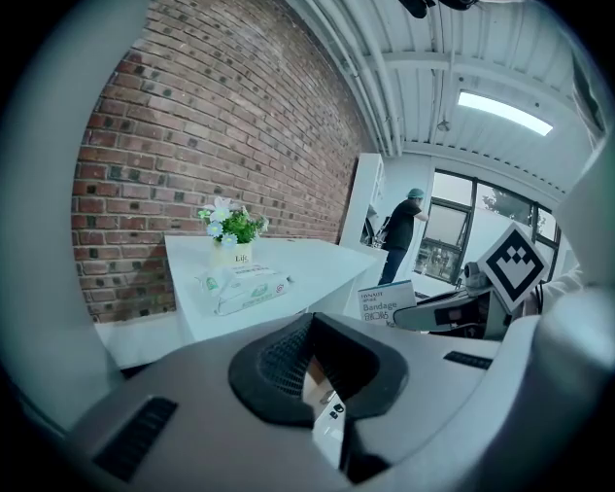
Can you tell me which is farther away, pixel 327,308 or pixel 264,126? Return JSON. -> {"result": "pixel 327,308"}
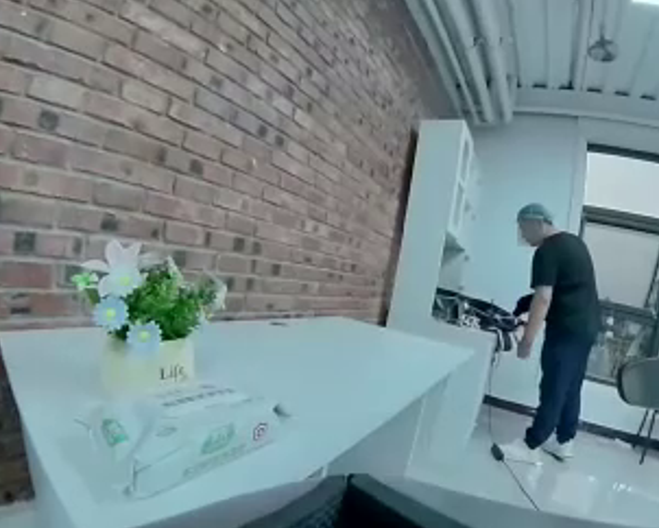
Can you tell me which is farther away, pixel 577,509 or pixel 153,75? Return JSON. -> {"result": "pixel 577,509"}
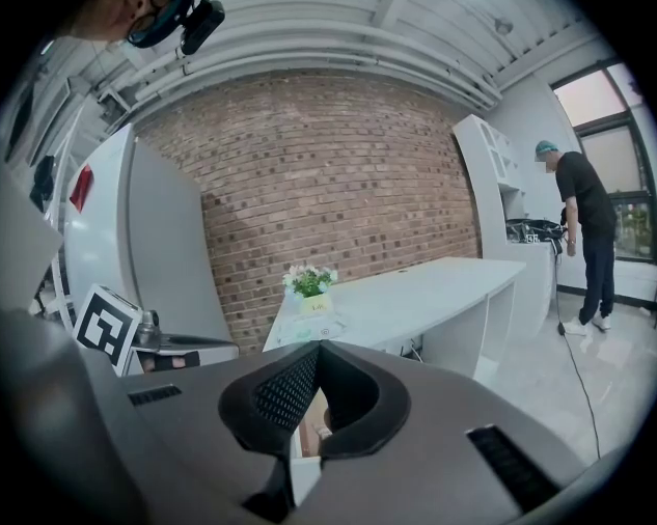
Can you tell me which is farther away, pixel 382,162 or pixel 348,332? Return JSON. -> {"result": "pixel 382,162"}
